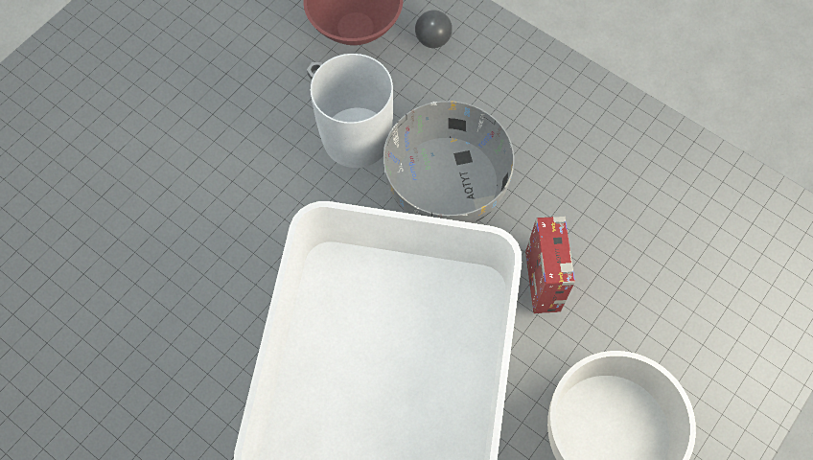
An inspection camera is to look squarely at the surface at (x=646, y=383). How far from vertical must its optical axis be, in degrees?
80
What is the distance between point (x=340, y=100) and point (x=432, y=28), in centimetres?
13
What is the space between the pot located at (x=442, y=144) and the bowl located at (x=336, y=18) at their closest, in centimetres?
11
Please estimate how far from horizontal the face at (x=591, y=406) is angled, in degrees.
0
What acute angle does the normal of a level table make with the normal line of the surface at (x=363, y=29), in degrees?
0
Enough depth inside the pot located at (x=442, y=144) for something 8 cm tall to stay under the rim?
no
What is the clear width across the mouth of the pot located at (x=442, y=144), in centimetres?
13
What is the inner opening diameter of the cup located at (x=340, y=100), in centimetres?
8
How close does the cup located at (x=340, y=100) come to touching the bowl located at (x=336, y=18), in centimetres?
5
